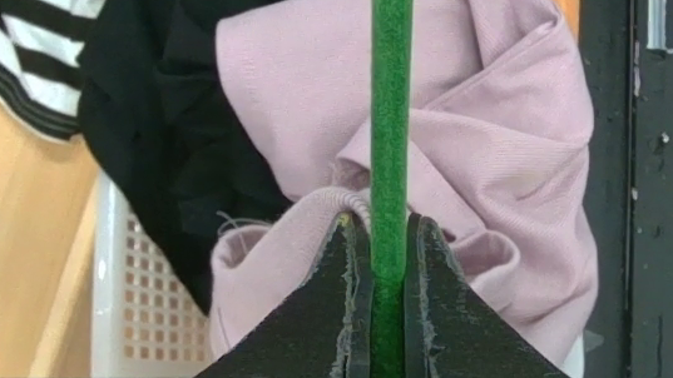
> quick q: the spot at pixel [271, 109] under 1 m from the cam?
yes
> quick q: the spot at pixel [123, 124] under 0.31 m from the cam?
no
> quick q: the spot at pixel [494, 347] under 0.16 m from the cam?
yes
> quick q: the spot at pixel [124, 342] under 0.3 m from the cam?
no
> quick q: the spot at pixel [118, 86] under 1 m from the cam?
yes
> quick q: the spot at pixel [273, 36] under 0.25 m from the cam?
no
